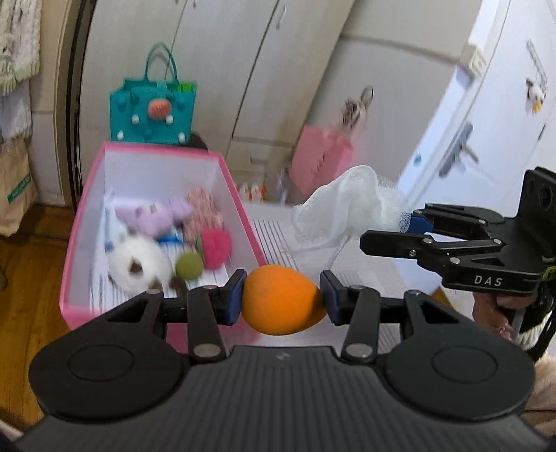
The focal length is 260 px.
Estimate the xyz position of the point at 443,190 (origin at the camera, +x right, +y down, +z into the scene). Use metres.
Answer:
(0.628, -0.094, 0.859)

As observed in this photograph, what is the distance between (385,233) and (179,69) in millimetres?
1004

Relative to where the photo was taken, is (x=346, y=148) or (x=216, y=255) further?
(x=346, y=148)

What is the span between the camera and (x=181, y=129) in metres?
0.840

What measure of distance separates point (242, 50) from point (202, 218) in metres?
0.845

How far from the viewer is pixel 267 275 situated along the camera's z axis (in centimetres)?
13.7

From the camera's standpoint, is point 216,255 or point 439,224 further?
point 216,255

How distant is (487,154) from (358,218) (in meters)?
1.044

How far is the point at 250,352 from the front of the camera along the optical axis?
6.1cm

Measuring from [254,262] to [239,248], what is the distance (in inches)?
1.87

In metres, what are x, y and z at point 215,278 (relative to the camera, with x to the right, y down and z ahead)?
(-0.095, 0.092, 0.360)

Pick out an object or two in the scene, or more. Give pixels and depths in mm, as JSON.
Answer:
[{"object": "pink pompom", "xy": [215, 246], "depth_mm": 351}, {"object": "white door", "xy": [487, 121], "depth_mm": 685}, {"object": "green ball", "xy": [189, 266], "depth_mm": 322}, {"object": "pink bag", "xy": [321, 168], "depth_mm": 1015}, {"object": "pouf", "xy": [347, 212], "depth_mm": 180}, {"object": "white plush", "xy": [139, 266], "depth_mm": 252}]

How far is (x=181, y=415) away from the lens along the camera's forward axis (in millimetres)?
35

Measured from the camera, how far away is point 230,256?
366 millimetres

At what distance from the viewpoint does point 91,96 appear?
73.1 cm

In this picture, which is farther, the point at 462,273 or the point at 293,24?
the point at 293,24

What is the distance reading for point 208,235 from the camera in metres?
0.358

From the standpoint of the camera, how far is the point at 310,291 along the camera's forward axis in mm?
136
